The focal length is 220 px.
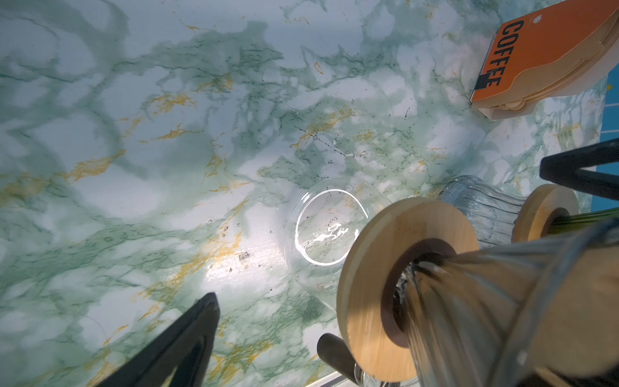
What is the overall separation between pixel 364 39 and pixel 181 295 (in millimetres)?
284

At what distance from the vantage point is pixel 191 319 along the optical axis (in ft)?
0.256

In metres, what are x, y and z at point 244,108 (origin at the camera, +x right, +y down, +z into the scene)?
(-0.068, -0.058, 0.189)

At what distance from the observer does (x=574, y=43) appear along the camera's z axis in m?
0.219

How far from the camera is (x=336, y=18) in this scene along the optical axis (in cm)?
21.1

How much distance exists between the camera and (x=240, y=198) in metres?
0.196

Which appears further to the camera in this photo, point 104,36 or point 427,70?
point 427,70

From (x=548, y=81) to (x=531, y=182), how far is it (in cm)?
20.3

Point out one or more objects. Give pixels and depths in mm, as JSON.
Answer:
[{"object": "orange box marked COFFEE", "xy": [542, 56], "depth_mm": 240}, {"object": "round wooden collar", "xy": [368, 284], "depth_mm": 109}]

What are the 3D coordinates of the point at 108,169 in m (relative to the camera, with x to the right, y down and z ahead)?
(-0.156, -0.006, 0.157)

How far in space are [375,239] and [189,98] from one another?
171 mm

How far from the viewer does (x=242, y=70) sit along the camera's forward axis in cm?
18.4

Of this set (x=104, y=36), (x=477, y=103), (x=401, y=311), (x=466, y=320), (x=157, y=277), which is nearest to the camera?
(x=466, y=320)

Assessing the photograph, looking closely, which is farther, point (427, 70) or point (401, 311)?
point (427, 70)

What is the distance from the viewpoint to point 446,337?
8.3 centimetres

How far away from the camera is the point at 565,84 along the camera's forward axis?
0.846 feet

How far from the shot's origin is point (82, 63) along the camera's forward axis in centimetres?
14.6

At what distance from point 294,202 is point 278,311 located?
4.24 inches
